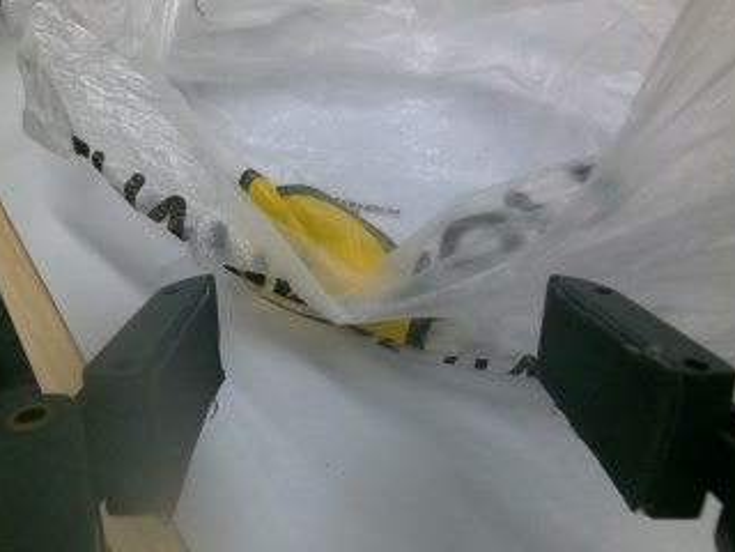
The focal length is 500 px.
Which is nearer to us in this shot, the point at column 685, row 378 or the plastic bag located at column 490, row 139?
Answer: point at column 685, row 378
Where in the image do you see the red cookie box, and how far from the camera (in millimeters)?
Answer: no red cookie box in this image
